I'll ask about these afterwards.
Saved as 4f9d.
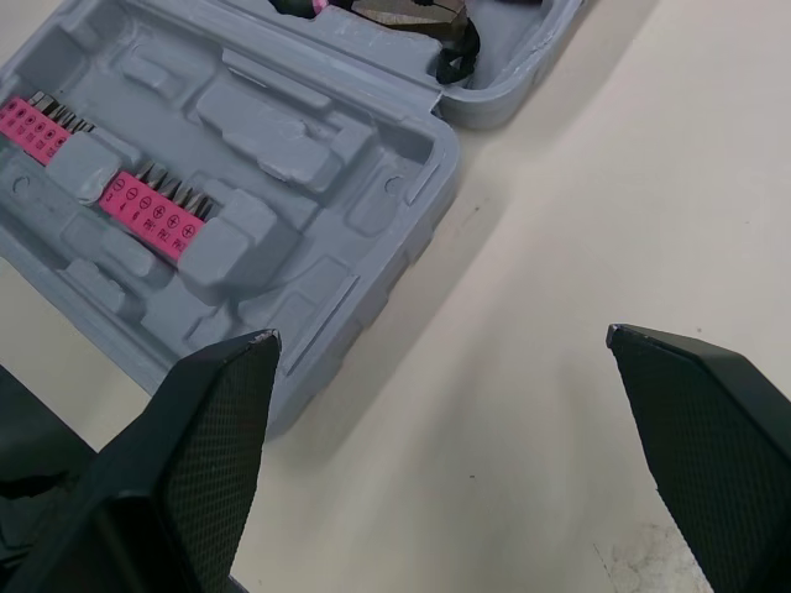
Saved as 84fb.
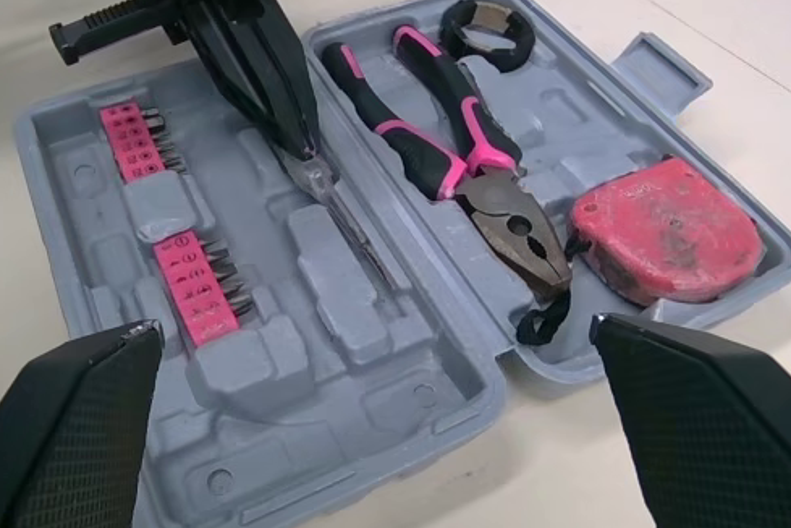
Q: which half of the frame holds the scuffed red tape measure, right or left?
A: Right.
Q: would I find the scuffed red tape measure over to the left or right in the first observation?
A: Left.
